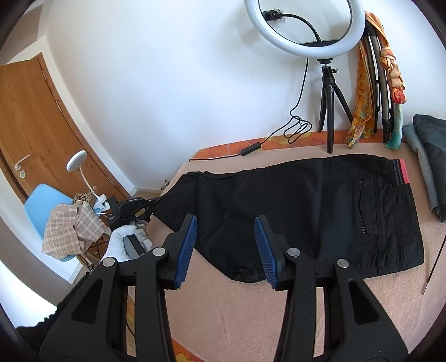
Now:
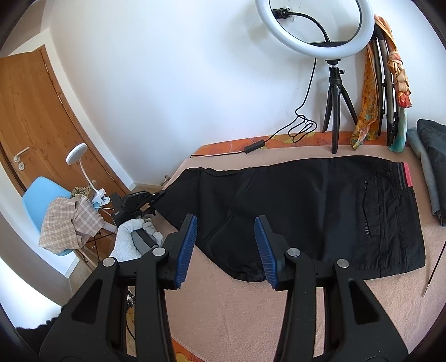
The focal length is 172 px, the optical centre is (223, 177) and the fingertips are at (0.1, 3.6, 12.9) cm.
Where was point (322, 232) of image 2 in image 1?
[318, 232]
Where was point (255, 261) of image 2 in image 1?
[251, 262]
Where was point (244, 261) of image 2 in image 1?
[241, 262]
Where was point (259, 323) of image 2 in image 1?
[256, 323]
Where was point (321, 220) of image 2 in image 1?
[316, 220]
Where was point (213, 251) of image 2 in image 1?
[211, 253]
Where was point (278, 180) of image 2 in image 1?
[274, 181]
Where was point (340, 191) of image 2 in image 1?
[336, 191]
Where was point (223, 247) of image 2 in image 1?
[221, 248]
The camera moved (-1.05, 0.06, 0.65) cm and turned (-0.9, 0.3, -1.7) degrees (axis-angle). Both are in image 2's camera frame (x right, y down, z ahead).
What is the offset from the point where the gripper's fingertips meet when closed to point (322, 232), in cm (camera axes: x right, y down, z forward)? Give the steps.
In image 1: (318, 232)
Lens distortion: too large to triangulate
Depth by eye ≈ 23.2 cm
Right of the camera ≈ 15.9 cm
Down from the camera ≈ 8.7 cm
Offset = (right, down, depth) - fingertips = (15.9, 8.7, 23.2) - (0.1, 3.6, 12.9) = (15.8, 5.1, 10.3) cm
Between the fingers? no
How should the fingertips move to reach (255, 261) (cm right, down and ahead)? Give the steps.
In image 1: (251, 262)
Lens distortion: too large to triangulate
Depth by eye ≈ 24.2 cm
Right of the camera ≈ 5.0 cm
Down from the camera ≈ 13.0 cm
Offset = (right, down, depth) - fingertips = (5.0, 13.0, 24.2) - (0.1, 3.6, 12.9) = (4.9, 9.4, 11.3) cm
Between the fingers? no
